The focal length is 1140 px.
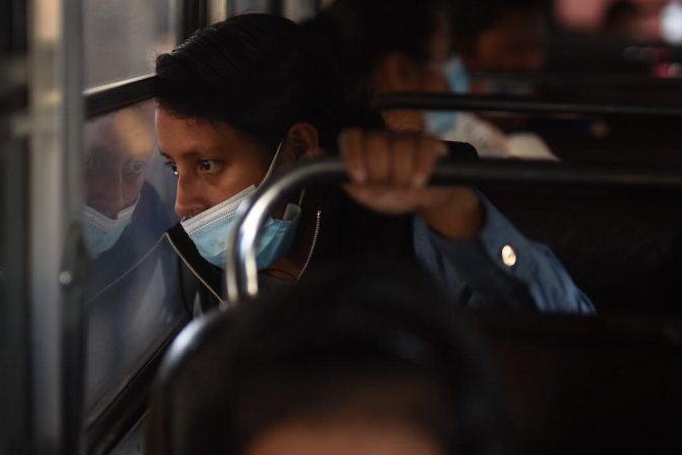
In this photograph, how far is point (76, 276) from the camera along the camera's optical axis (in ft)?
5.23

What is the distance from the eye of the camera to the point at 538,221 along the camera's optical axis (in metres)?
2.07

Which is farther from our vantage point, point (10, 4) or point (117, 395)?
point (117, 395)

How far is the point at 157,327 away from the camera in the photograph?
236cm

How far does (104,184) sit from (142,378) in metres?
0.39

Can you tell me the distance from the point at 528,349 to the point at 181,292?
127 cm

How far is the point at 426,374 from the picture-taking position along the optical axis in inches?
31.6

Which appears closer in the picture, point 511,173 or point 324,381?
point 324,381

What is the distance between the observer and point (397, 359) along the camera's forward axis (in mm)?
803

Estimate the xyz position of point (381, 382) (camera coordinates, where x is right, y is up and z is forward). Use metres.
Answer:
(0.03, -0.11, 0.80)

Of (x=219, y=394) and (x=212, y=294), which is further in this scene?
(x=212, y=294)

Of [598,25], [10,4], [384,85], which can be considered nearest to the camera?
[10,4]

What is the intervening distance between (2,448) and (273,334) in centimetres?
98

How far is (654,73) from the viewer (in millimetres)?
5990

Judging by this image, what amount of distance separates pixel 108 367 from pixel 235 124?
2.23 ft

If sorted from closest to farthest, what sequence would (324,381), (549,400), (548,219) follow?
1. (324,381)
2. (549,400)
3. (548,219)

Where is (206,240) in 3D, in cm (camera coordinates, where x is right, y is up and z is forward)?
(-20, -2, 166)

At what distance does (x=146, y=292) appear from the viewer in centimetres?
232

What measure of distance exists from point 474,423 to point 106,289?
1443 mm

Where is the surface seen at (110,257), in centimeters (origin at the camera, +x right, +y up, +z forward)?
(-42, -5, 208)

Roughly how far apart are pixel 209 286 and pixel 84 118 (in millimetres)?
302

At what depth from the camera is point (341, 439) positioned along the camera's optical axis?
786 millimetres

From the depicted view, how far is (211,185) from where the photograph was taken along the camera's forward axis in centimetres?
168
